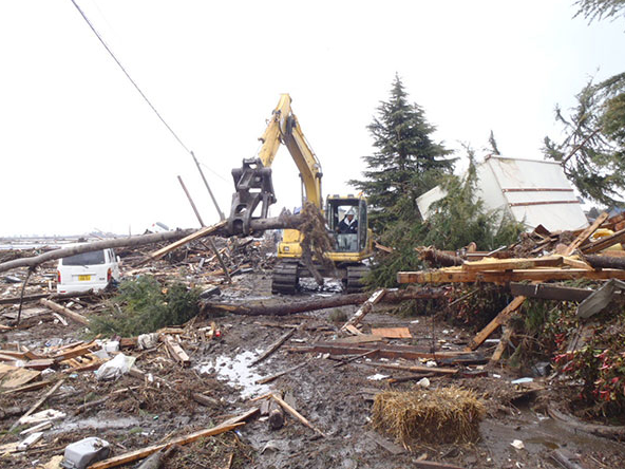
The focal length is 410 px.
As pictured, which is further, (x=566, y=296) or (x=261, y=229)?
(x=261, y=229)

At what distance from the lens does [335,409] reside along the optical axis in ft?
16.4

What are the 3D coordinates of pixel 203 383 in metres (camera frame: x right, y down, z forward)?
(-1.55, 2.12, 5.88)

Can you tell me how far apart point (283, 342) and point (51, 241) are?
110 ft

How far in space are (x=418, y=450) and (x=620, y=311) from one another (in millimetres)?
2400

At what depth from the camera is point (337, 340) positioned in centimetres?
759

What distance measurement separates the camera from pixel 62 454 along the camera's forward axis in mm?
4019

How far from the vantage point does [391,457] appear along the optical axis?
3813 mm

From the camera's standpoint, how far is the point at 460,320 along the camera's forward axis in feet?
28.4

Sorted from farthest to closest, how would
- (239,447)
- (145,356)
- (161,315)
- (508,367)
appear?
(161,315) > (145,356) > (508,367) > (239,447)

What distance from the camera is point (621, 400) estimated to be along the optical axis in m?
4.05

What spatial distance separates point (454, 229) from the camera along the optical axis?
10522 mm

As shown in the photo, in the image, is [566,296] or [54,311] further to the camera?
[54,311]

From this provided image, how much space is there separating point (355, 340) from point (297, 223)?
340 cm

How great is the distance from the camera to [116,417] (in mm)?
4970

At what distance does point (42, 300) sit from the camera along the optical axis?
38.8 ft

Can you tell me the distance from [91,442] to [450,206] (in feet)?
31.2

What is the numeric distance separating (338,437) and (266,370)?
2558 millimetres

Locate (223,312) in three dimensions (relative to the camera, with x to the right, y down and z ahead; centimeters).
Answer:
(-225, 196, 1042)

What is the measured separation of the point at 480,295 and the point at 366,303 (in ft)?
7.72

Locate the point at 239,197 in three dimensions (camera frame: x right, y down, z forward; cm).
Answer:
(-171, -87, 958)

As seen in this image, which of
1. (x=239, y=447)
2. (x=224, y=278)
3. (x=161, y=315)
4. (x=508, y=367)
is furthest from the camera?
(x=224, y=278)

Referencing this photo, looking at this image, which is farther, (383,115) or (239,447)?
(383,115)
